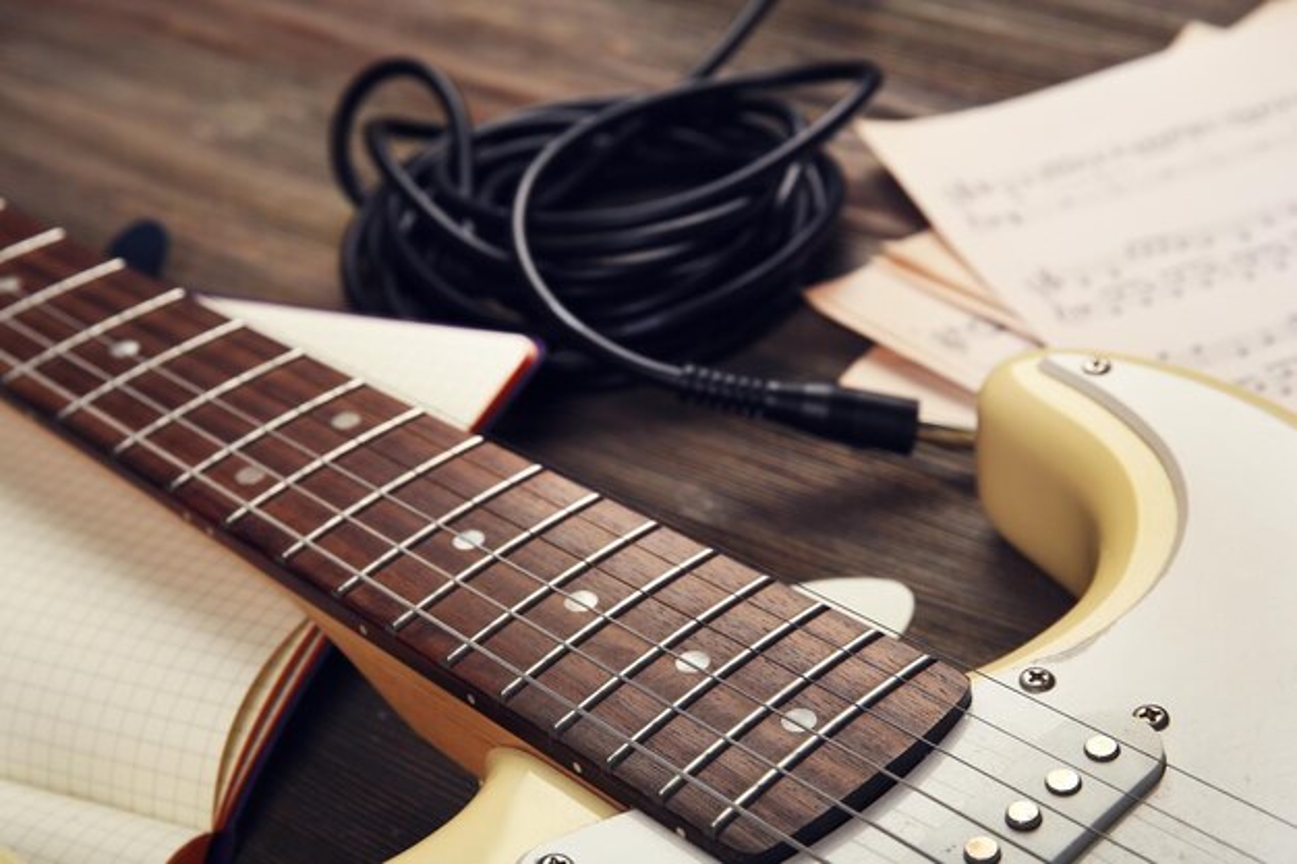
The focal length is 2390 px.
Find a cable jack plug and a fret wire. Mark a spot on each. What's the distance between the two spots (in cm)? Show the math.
Cable jack plug: pixel (809, 407), depth ≈ 55.1 cm
Fret wire: pixel (763, 713), depth ≈ 43.7 cm
Offset in the image plane ≈ 6.0 cm
Depth offset = 55.1 − 43.7 = 11.4 cm
Distance = √(offset in the image plane² + depth offset²) = √(6.0² + 11.4²) = 12.9 cm
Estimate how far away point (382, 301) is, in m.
0.627
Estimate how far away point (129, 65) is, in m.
0.755
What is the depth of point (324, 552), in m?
0.480
